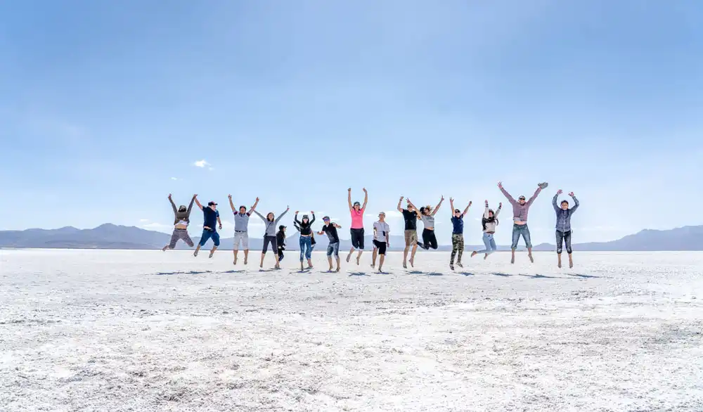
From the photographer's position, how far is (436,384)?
320cm

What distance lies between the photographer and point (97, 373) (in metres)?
3.40

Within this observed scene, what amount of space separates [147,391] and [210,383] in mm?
439

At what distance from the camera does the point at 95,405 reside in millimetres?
2877

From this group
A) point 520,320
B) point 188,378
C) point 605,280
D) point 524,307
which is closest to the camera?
point 188,378

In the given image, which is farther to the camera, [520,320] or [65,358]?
[520,320]

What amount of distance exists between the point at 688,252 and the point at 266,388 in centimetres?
3951

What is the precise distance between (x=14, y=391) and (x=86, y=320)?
95.0 inches

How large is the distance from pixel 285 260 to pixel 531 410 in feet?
59.0

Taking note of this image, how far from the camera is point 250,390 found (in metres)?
3.10

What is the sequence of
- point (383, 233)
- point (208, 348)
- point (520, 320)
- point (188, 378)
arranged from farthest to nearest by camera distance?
point (383, 233), point (520, 320), point (208, 348), point (188, 378)

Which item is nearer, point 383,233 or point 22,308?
point 22,308

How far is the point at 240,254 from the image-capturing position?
90.3ft

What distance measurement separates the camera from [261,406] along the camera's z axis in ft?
9.39

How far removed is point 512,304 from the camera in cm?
664

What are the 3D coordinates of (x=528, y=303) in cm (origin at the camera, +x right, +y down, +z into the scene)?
(288, 159, 679)

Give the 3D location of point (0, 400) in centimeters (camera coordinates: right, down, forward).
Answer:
(-248, 138, 295)

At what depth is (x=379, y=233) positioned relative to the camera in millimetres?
13883

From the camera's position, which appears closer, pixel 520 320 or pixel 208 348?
pixel 208 348

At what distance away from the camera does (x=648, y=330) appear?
472 cm

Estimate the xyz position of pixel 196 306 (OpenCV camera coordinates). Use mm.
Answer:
(-2388, 1554, 6418)

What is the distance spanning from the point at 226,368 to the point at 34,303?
5018mm

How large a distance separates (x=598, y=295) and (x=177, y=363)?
7.25 m
